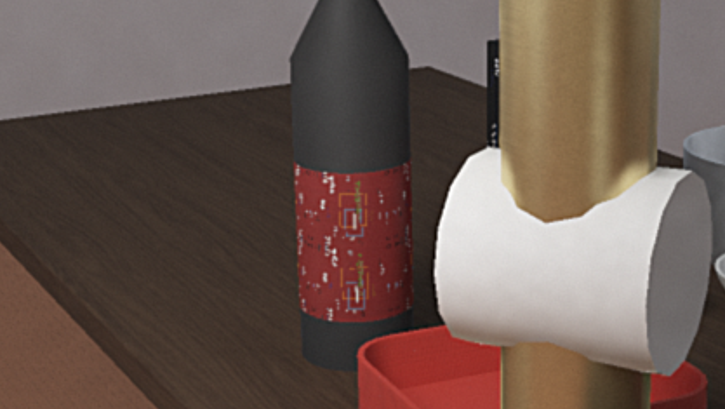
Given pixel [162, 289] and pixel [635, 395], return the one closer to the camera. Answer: pixel [635, 395]
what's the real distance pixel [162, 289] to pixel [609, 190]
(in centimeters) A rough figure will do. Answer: 66
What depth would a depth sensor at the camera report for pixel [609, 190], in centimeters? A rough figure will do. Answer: 82
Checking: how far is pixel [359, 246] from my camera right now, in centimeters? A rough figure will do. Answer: 118
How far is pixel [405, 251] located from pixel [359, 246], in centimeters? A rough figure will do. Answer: 4
